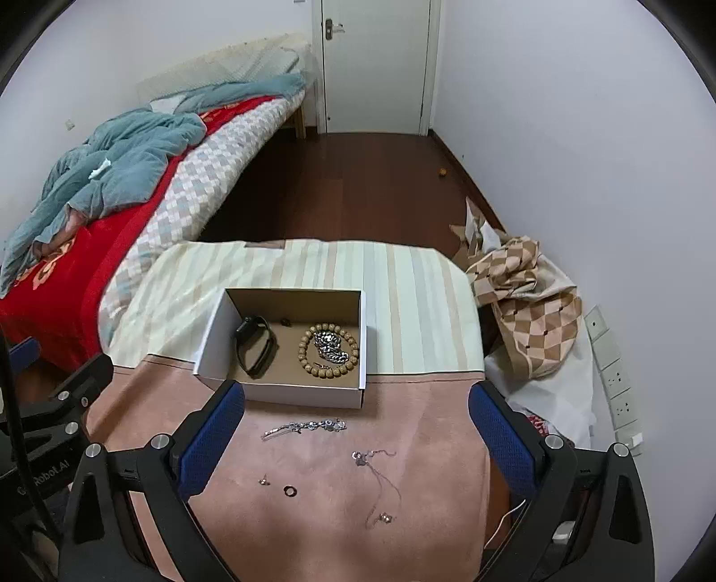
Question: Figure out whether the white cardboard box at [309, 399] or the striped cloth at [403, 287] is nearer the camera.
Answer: white cardboard box

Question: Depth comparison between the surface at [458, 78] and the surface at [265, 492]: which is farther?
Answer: surface at [458, 78]

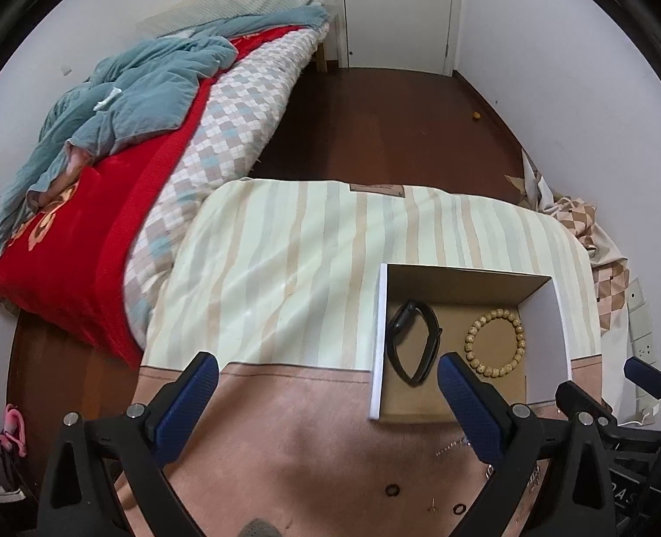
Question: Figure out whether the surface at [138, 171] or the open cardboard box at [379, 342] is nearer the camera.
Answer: open cardboard box at [379, 342]

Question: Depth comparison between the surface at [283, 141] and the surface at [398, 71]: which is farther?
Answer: surface at [398, 71]

